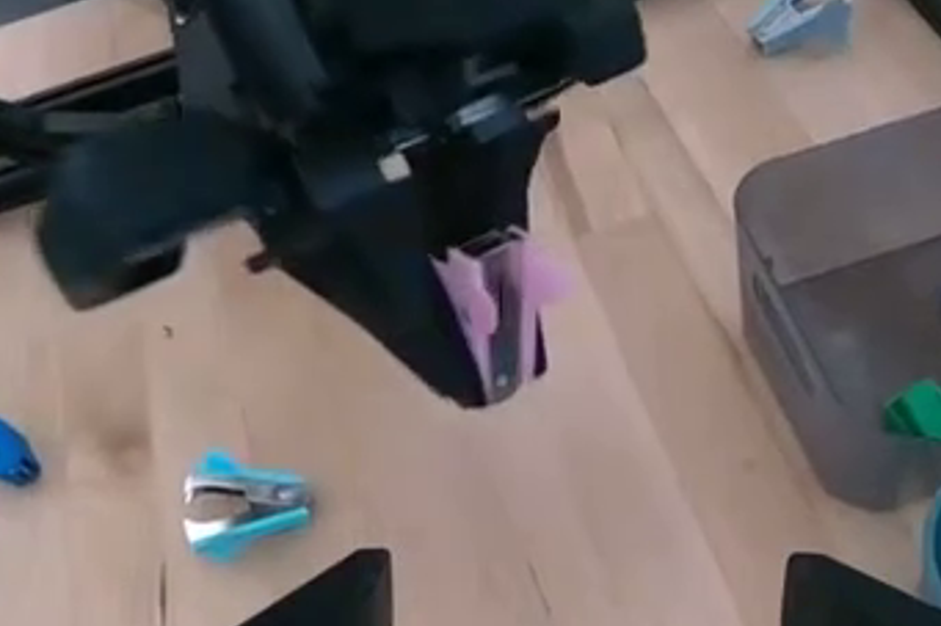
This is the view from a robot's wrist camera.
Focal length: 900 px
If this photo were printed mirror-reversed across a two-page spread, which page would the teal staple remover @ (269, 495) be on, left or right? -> Right.
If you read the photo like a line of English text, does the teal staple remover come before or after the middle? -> Before.
